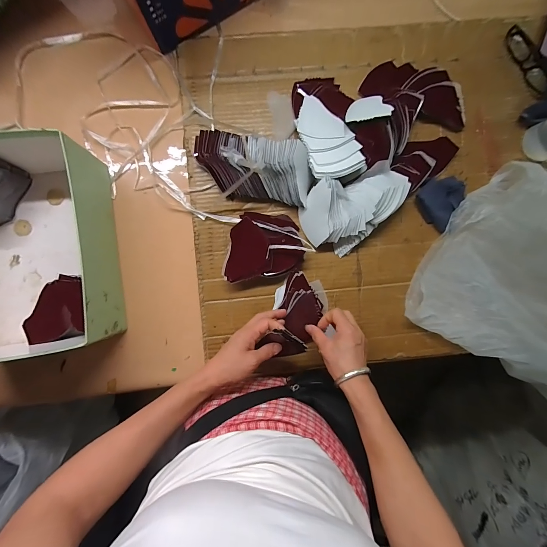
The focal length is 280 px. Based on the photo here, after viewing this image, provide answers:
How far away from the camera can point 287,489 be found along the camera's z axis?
0.900 ft

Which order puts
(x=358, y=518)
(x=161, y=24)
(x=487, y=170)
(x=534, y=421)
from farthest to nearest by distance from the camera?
(x=534, y=421)
(x=487, y=170)
(x=161, y=24)
(x=358, y=518)

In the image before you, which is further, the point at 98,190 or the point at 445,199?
the point at 445,199

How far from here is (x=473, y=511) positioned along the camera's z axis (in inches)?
40.33

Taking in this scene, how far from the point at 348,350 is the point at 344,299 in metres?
0.126

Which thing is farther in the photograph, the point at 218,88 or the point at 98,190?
the point at 218,88

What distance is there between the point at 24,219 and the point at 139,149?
234 millimetres

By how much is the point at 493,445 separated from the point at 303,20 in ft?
4.820

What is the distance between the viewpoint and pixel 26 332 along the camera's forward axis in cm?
45.0

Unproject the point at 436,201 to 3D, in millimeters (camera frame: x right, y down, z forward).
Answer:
(290, -128, 497)

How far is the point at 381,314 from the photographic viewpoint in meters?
0.500

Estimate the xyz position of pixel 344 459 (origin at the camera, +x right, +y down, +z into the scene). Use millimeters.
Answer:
(94, 245, 368)

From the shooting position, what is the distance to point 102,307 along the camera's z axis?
40.9cm

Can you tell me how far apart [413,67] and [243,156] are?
1.224 feet

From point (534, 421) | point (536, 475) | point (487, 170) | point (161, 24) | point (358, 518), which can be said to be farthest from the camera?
point (534, 421)

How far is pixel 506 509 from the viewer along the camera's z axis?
3.242 feet

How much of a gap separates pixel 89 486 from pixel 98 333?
0.596ft

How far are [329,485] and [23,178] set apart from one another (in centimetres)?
63.8

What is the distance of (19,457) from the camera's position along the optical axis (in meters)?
0.563

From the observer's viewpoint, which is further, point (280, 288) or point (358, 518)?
point (280, 288)

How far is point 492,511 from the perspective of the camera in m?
1.003

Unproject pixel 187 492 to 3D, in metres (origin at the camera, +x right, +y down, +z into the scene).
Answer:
(-0.071, 0.181, 0.231)

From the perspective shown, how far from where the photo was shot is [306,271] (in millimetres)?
503
